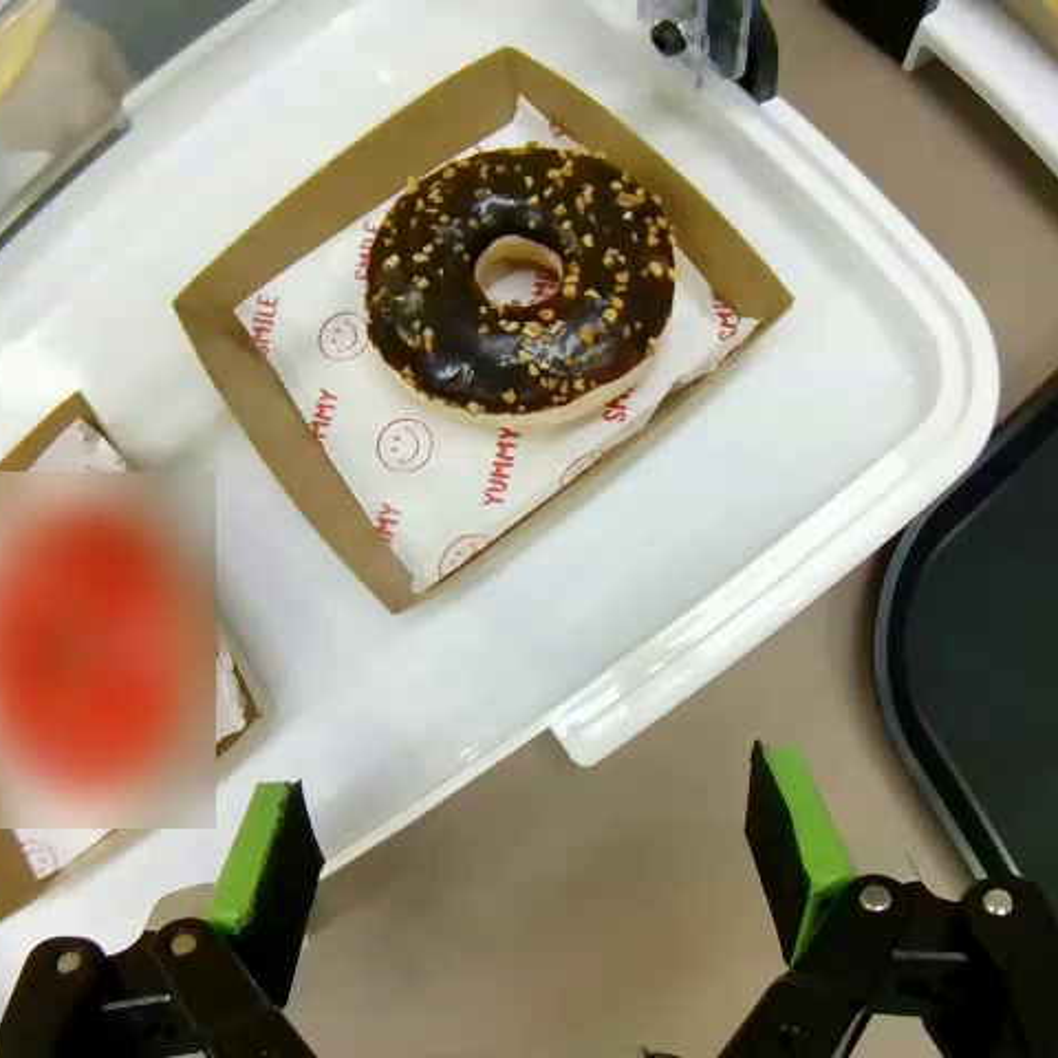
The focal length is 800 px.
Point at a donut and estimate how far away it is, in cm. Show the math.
Position in the image: (545, 362)
Edge pixels: (366, 283), (673, 283)
Apparent size = 673 - 366 = 307 px
True size ≈ 8.9 cm
Depth = focal length × true size / apparent size = 800 × 8.9 / 307 = 23.2 cm
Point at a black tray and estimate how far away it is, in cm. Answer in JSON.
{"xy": [1021, 611], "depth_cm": 20.9}
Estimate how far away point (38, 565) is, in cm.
23.9
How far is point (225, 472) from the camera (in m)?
0.266
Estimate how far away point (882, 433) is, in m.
0.218
